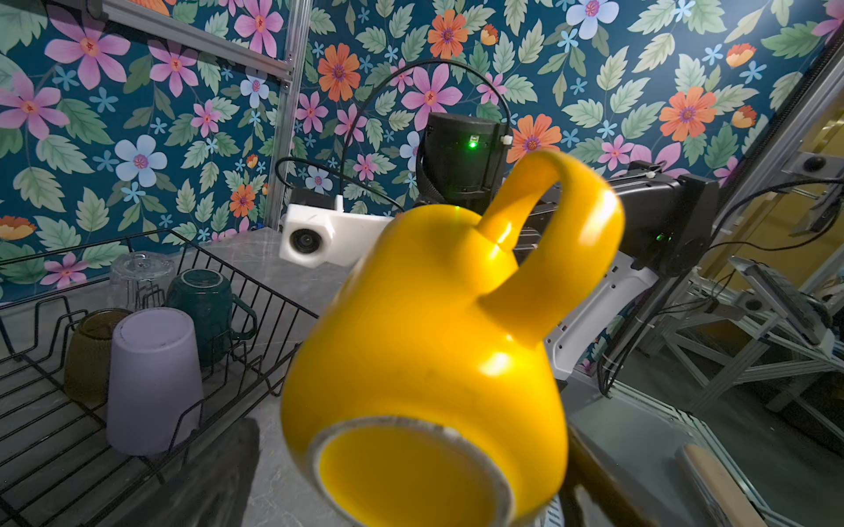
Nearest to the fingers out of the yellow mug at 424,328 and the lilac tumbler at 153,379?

yellow mug

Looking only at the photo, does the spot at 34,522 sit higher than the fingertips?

no

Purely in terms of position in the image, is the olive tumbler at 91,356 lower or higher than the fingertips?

higher

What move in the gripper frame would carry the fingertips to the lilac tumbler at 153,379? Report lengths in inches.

9 to the left, then 5 down, then 6 forward

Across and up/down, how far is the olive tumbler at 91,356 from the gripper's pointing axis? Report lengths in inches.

13 to the left, then 5 down

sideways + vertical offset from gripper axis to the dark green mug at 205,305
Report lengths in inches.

10 to the left, then 5 down

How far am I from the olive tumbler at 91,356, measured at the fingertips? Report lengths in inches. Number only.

16

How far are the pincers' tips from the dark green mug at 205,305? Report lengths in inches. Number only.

15

